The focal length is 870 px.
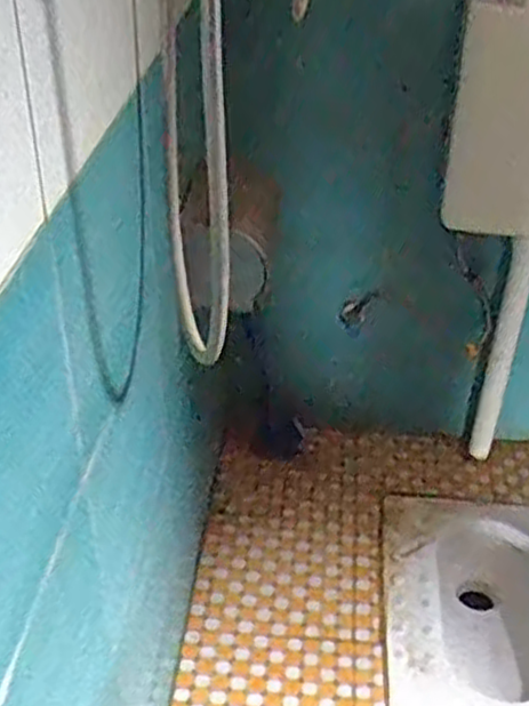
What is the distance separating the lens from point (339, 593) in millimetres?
1588

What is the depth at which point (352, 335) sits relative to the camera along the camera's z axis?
2.026m

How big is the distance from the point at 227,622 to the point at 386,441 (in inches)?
24.83

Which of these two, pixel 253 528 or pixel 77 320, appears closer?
pixel 77 320

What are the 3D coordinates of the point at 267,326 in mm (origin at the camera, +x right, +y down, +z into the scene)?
(9, -51, 1798)

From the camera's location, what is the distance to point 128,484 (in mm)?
1456

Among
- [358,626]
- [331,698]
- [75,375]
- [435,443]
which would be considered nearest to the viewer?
[75,375]

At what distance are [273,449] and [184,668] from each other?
0.585 metres

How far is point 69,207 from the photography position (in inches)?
28.21

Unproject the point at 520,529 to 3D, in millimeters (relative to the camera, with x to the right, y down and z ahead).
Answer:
(543, 375, 1778)

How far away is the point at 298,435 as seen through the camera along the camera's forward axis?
6.335 feet

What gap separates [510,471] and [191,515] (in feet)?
2.443

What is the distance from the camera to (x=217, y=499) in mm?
1754

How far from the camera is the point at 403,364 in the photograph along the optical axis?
200.3 centimetres

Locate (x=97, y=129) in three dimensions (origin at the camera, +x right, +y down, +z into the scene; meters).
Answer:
(-0.143, -0.191, 0.793)

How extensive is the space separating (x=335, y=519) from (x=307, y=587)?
208 millimetres

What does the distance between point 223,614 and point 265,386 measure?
0.531 metres

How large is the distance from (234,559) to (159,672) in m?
0.315

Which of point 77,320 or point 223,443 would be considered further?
point 223,443

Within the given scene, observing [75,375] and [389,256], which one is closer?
[75,375]

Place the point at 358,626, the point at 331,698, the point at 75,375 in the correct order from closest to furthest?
the point at 75,375 < the point at 331,698 < the point at 358,626

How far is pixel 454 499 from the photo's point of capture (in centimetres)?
184.8

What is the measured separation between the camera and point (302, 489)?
6.096 ft
